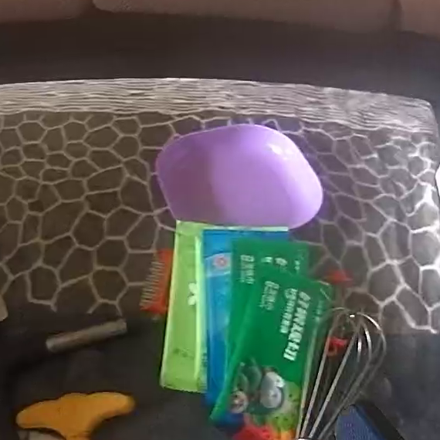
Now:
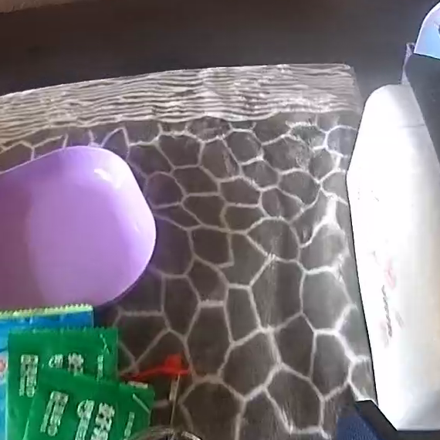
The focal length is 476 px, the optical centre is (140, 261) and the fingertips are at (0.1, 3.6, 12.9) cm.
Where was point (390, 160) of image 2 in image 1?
out of view
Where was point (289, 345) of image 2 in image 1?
[406, 274]
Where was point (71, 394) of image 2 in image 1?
[280, 284]
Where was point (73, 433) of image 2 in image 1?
[283, 309]
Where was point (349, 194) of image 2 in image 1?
[437, 185]
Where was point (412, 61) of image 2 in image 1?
out of view
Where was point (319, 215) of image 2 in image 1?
[418, 197]
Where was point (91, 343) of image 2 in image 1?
[290, 252]
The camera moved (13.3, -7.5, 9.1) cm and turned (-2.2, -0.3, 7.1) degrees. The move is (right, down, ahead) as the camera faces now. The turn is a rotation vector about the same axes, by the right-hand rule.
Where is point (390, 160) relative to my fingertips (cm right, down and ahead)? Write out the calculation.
Match in image 1: out of view, so can't triangulate
Estimated depth ≈ 20.3 cm
Right of the camera ≈ 12.0 cm
Down from the camera ≈ -4.8 cm
From the fingertips = (right, down, depth) - fingertips = (12.0, -4.8, 20.3) - (0.1, 3.6, 12.9) = (11.9, -8.4, 7.4) cm
Between the fingers? no
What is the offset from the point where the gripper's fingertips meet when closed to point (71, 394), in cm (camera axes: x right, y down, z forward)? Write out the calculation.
Match in image 1: (280, 284)
Lens distortion: small
Without the rotation = (280, 284) rotated by (2.2, 0.3, -7.1) degrees = (283, 248)
Parallax in x = 283 - 71 = 212 px
Pixels from centre = 283 - 140 = 143 px
Depth = (focal length · move right - pixels from centre · move ahead) / parallax = (476 · 13.3 - 143 · 9.1) / 212 = (6330.8 - 1301.3) / 212 = 5029.5 / 212 = 23.7 cm
Right of the camera ≈ -3.6 cm
Down from the camera ≈ 6.9 cm
From the fingertips = (right, down, depth) - fingertips = (-3.6, 6.9, 23.7) - (0.1, 3.6, 12.9) = (-3.7, 3.3, 10.8) cm
Between the fingers? no
